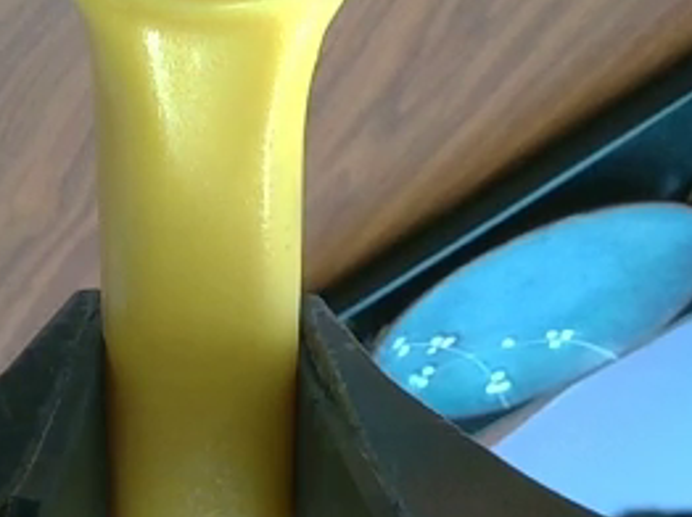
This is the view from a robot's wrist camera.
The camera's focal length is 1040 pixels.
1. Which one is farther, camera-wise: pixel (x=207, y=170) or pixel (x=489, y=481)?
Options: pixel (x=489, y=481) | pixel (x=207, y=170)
pixel (x=207, y=170)
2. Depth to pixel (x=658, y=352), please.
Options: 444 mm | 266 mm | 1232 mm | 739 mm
739 mm
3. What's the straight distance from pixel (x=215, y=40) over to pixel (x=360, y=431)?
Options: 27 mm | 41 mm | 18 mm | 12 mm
41 mm
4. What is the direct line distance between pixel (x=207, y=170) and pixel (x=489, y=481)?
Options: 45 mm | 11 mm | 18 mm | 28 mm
45 mm
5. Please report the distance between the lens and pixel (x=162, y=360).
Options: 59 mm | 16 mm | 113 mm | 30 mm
113 mm
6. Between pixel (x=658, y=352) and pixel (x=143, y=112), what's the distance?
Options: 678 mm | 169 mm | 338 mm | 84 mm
678 mm
